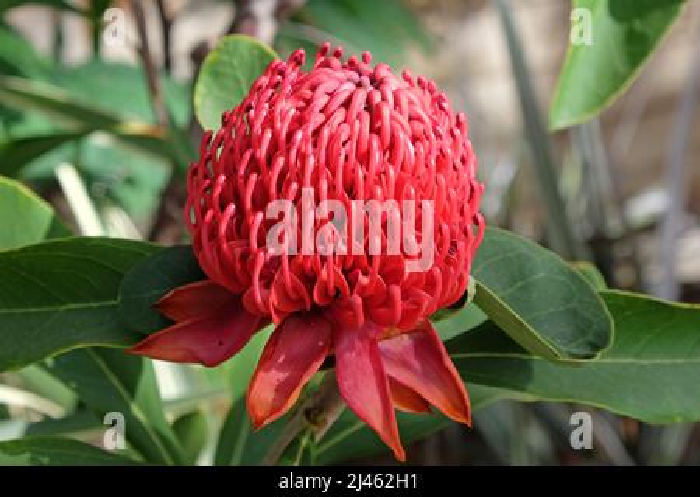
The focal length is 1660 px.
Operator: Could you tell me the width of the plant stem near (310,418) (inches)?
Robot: The width across the plant stem near (310,418) works out to 0.5 inches.
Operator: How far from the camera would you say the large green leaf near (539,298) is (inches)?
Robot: Looking through the camera, the large green leaf near (539,298) is about 21.1 inches away.
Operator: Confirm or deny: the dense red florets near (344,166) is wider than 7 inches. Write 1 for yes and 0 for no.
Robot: 0
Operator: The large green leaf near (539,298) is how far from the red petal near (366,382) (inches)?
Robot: From the red petal near (366,382) to the large green leaf near (539,298) it is 3.0 inches.
